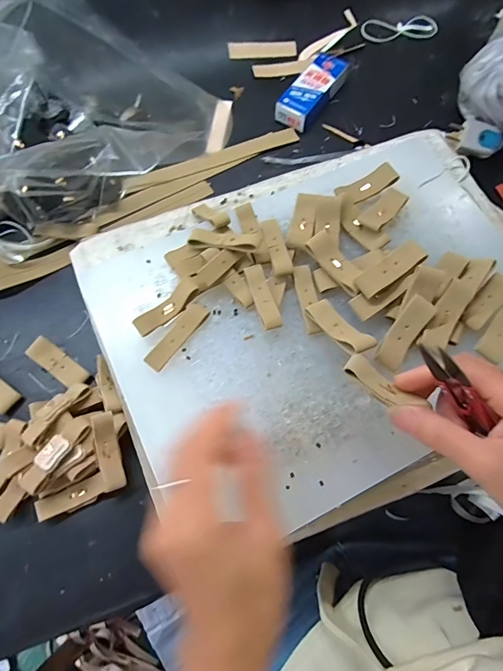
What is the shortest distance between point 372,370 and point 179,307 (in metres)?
0.157

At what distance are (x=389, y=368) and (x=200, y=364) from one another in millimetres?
148

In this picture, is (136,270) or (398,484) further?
(136,270)

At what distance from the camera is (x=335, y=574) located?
365 millimetres

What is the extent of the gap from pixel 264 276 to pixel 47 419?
0.208m

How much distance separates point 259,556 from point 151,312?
0.192 meters

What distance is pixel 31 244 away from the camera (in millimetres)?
372

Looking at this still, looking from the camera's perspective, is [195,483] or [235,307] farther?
[235,307]

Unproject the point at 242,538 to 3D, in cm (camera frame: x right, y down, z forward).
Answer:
(-0.4, 10.1, 19.0)

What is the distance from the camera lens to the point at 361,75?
49.0cm

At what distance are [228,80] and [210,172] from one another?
14.7cm

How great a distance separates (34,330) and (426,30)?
2.050 feet

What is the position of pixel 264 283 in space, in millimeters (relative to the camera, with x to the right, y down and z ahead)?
(11, -43, 316)

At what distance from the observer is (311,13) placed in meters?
0.506

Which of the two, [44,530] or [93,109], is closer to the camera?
[44,530]

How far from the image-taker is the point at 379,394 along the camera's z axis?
0.246 m

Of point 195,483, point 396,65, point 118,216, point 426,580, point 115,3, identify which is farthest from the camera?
point 396,65

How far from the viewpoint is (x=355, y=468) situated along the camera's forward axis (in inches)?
10.84

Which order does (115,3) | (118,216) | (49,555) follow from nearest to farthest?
(49,555)
(118,216)
(115,3)

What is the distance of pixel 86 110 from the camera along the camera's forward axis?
1.365ft

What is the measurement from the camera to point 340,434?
28.5 centimetres

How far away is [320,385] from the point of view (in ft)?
0.978

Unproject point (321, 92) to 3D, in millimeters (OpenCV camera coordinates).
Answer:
(81, -283, 445)
